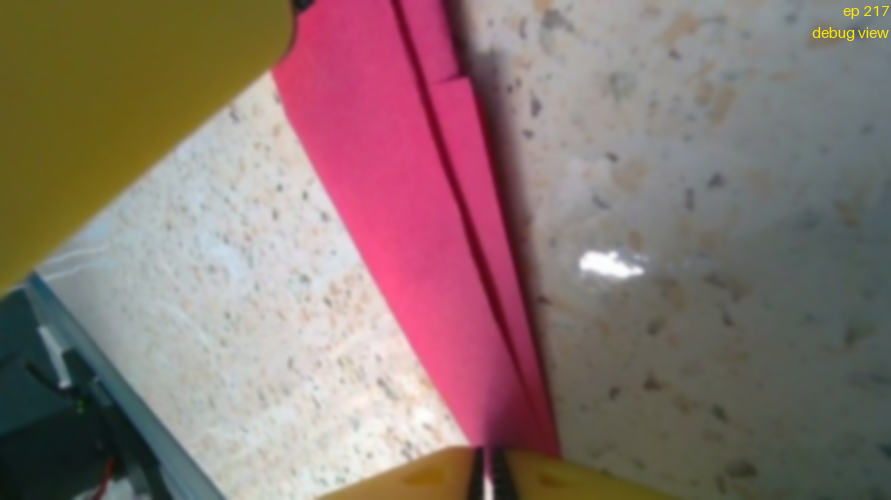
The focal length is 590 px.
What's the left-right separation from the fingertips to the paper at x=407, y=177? 12mm to the left
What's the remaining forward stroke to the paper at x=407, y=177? 9mm
